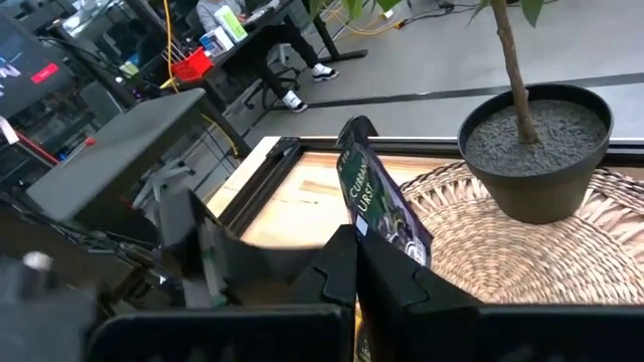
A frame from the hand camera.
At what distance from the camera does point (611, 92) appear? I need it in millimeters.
About 1431 millimeters.
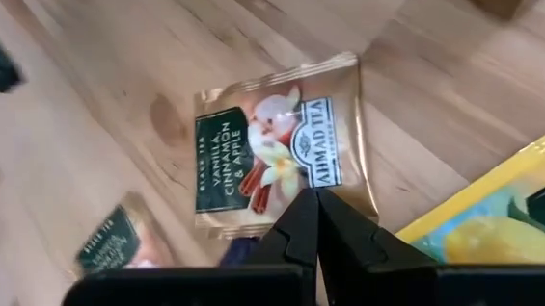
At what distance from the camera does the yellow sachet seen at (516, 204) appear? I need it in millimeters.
About 86 millimeters.
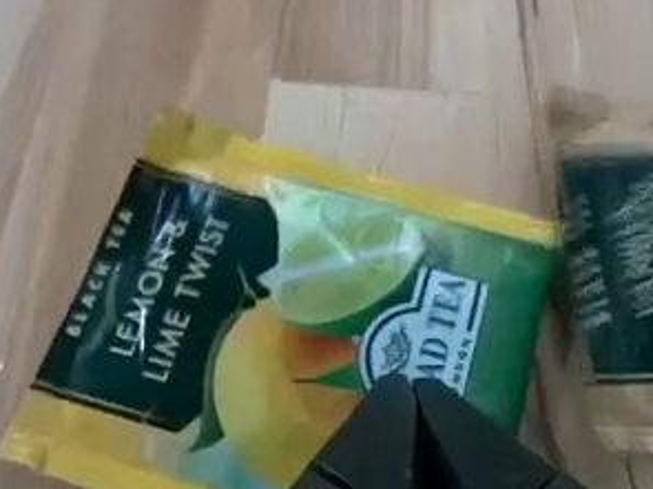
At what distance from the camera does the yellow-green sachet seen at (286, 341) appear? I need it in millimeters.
About 113 millimeters.
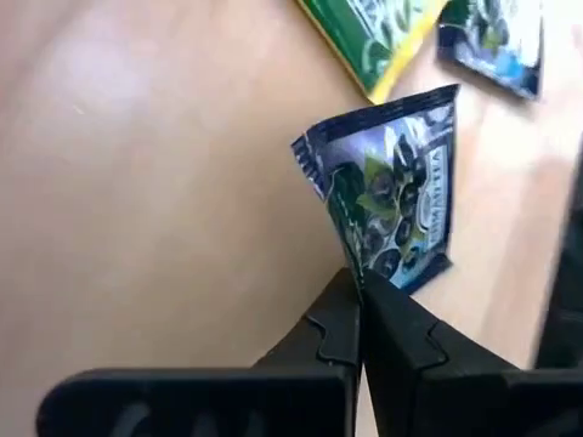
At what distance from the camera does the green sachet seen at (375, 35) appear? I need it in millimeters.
About 114 millimeters.
